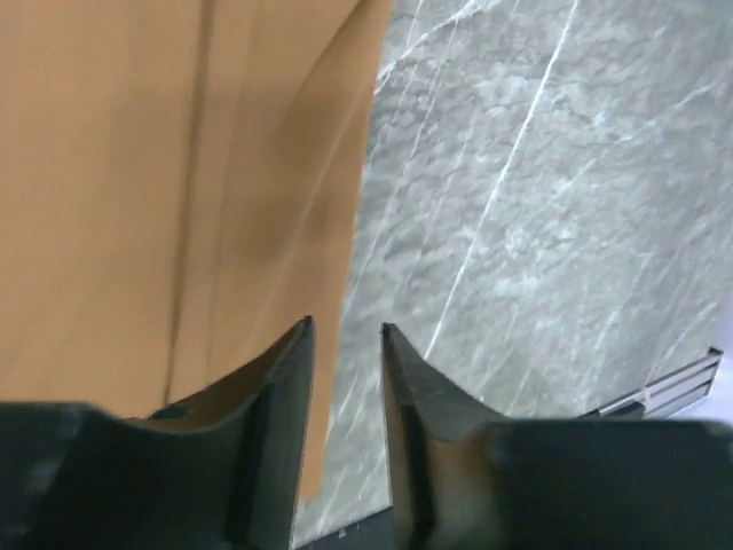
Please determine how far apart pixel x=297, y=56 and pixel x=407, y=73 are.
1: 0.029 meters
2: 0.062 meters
2: 0.062 meters
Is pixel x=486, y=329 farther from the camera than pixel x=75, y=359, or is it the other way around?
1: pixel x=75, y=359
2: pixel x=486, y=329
2: pixel x=486, y=329
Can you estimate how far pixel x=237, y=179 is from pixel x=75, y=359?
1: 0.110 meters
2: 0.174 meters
1: 0.110 meters
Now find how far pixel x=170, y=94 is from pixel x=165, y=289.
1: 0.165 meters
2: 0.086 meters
2: 0.086 meters
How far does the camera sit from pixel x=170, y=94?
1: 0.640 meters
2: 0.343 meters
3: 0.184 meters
3: 0.184 meters
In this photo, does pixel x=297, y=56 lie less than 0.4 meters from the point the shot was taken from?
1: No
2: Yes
2: Yes
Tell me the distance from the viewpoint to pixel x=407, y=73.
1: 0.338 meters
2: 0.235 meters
2: 0.235 meters
